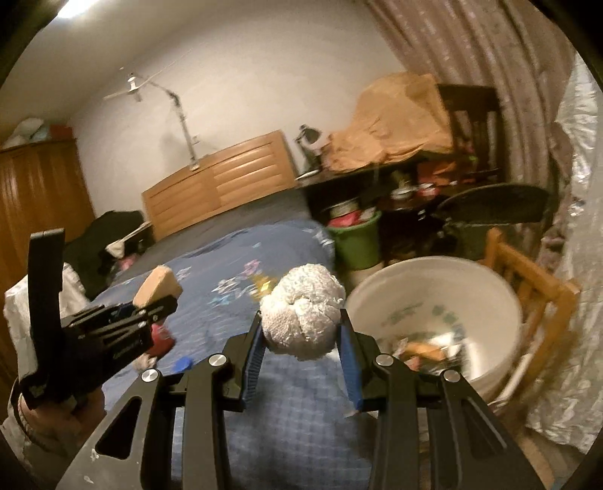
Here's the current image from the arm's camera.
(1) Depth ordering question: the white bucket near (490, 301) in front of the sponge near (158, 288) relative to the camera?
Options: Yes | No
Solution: No
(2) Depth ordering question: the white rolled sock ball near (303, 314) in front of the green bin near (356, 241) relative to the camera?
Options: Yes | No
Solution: Yes
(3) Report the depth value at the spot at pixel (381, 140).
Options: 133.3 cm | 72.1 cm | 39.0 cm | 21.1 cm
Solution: 133.3 cm
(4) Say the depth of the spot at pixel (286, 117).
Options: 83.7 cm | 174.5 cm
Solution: 174.5 cm
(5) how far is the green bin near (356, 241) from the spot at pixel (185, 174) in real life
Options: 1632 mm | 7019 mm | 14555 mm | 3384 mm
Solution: 1632 mm
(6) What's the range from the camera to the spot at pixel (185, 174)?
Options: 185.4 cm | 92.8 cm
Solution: 185.4 cm
